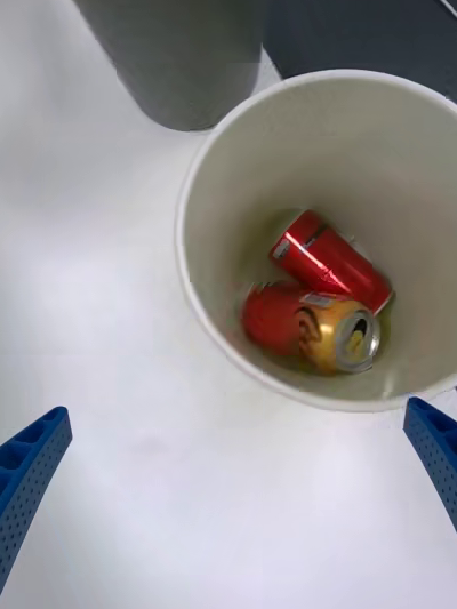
Prompt: Depth comparison between the spot at (x=123, y=551) and the spot at (x=435, y=257): which is farther?
(A) the spot at (x=435, y=257)
(B) the spot at (x=123, y=551)
Response: B

Prompt: What's the depth of the can at pixel (x=336, y=334) in this frame?
(A) 35.1 centimeters
(B) 68.1 centimeters
Response: A

Prompt: Is the spot at (x=205, y=153) nearer to the point the photo was taken from than the spot at (x=248, y=208)?
(A) No
(B) Yes
Response: B

Prompt: I'm checking: the spot at (x=301, y=27) further than 80 centimeters from the camera?
(A) No
(B) Yes
Response: B

Prompt: Distance of the spot at (x=87, y=354) from the lens?
(A) 49.4 centimeters
(B) 26.5 centimeters
Response: A

Prompt: Is the spot at (x=253, y=411) less than 80 centimeters from the camera?
(A) No
(B) Yes
Response: B

